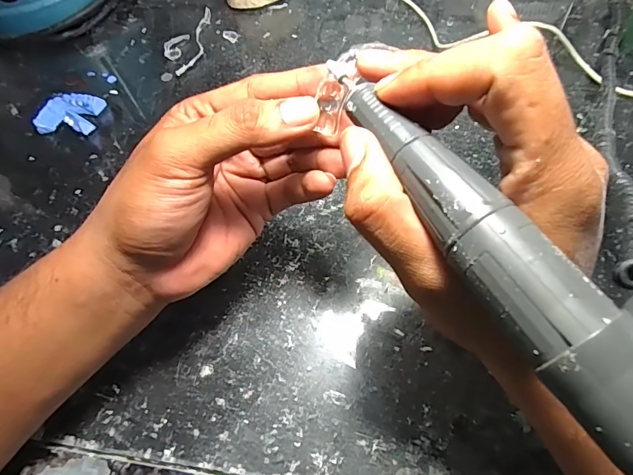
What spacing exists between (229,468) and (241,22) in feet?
1.304

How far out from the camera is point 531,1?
39.4 centimetres

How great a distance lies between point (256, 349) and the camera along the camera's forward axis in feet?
0.861

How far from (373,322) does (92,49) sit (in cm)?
39.0

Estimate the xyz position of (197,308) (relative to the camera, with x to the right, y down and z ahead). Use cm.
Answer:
(-7.8, 4.7, 27.8)

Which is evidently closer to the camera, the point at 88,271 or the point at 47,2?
the point at 88,271

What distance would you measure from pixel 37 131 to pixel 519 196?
395mm

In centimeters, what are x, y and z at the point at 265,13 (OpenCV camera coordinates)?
(-5.2, -23.1, 42.2)

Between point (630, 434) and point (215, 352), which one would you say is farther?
point (215, 352)

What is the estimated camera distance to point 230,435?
24.2cm

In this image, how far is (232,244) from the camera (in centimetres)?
22.6

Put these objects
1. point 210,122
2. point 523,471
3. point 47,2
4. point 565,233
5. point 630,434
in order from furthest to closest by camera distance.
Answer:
1. point 47,2
2. point 523,471
3. point 210,122
4. point 565,233
5. point 630,434

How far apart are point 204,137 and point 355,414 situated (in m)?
0.174

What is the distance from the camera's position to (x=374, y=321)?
0.263 m

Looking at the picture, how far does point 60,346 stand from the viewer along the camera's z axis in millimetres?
201

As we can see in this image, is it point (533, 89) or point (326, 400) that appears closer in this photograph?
point (533, 89)

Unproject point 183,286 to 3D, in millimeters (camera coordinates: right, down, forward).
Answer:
(-68, 25, 216)

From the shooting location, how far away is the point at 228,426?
0.802 ft

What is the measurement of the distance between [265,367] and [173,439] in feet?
0.211

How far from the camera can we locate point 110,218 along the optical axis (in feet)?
0.611

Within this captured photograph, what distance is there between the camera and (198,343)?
268 mm

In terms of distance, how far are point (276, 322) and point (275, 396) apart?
0.045 m

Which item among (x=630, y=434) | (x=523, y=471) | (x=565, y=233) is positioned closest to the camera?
(x=630, y=434)
